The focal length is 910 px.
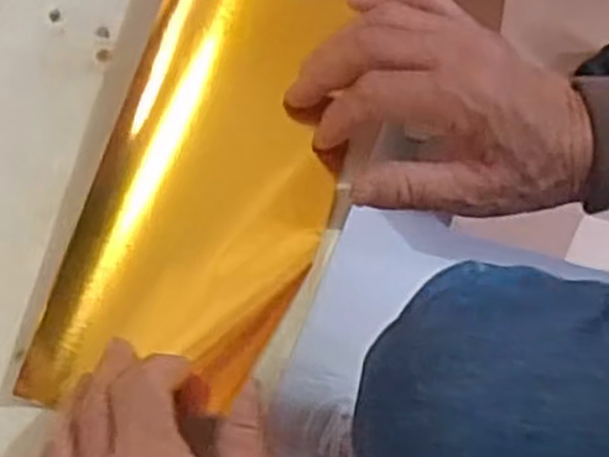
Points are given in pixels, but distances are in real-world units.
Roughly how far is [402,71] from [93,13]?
0.528 ft

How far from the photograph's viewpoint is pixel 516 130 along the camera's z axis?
38.0 centimetres

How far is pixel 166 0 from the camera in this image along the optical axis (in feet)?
1.432

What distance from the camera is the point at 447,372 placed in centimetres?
35.0

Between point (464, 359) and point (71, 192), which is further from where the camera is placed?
point (71, 192)

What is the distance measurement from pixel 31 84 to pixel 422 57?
7.24 inches

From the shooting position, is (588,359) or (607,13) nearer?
(588,359)

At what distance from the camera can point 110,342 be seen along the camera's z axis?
37.1cm

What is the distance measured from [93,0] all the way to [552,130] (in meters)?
0.227

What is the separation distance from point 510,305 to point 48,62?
242 mm

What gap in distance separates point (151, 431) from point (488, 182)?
17.6 centimetres

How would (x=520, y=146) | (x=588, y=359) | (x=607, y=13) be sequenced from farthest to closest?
(x=607, y=13)
(x=520, y=146)
(x=588, y=359)

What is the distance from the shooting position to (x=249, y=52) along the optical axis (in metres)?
0.438

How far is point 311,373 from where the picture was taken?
2.514 ft

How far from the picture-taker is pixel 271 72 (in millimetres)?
435

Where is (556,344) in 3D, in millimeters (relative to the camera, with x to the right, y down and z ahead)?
(92, 43, 345)

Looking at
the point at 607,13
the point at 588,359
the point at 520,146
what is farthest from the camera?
the point at 607,13

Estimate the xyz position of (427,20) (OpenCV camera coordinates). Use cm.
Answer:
(5.3, -9.2, 40.6)

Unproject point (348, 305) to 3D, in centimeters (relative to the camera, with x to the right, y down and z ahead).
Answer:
(3.8, 6.9, 81.9)

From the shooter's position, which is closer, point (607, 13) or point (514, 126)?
point (514, 126)

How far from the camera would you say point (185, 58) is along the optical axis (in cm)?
43.7

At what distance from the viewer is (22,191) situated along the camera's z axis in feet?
1.315

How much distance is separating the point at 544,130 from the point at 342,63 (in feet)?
0.296
